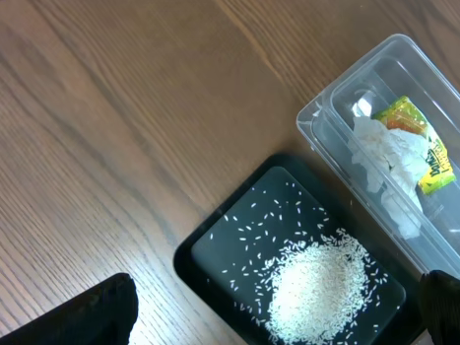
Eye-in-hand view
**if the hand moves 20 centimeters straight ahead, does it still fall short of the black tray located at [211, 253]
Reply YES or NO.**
YES

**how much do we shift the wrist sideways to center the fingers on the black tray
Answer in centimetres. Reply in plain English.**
Centering the tool tip on the black tray calls for a sideways translation of 7.9 centimeters to the left.

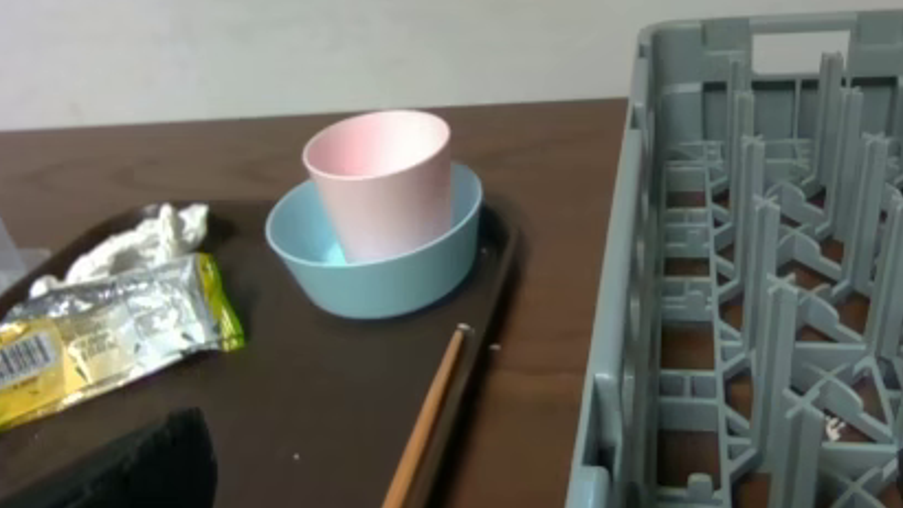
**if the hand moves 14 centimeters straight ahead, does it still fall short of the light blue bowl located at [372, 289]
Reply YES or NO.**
YES

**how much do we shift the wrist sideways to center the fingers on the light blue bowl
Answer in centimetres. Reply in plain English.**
Centering the tool tip on the light blue bowl calls for a sideways translation of 9.1 centimeters to the left.

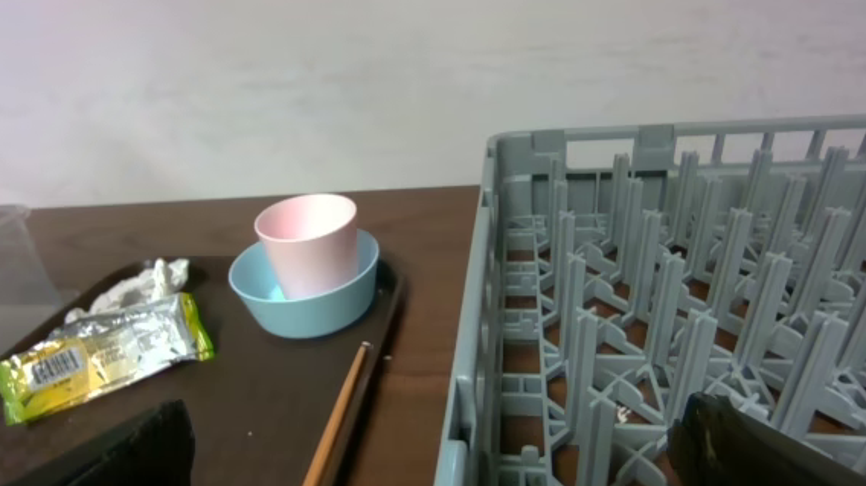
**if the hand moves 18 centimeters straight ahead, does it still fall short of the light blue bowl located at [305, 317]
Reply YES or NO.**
YES

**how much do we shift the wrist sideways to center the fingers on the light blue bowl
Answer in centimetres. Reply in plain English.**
Centering the tool tip on the light blue bowl calls for a sideways translation of 8.9 centimeters to the left.

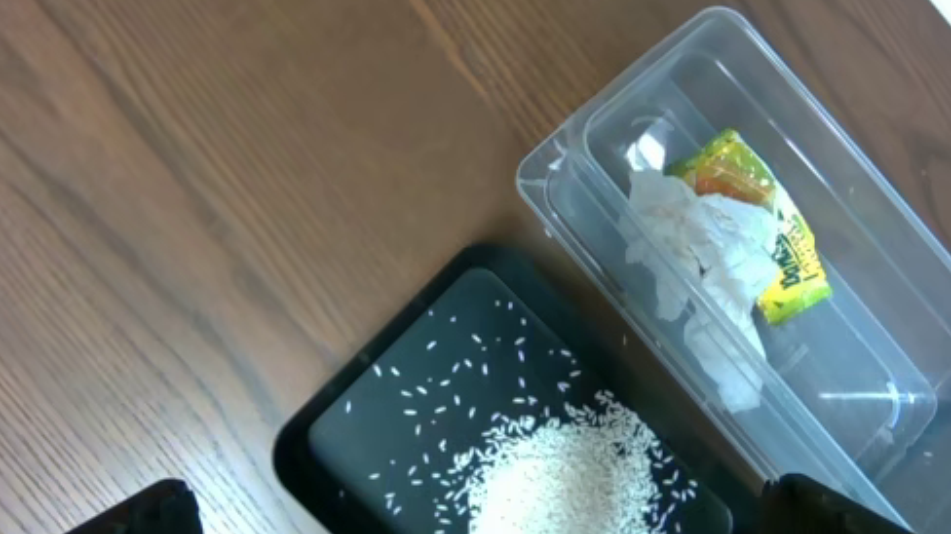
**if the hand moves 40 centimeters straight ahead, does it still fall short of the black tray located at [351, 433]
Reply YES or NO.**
NO

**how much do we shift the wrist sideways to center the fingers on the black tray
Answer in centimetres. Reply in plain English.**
Centering the tool tip on the black tray calls for a sideways translation of 7.6 centimeters to the left.

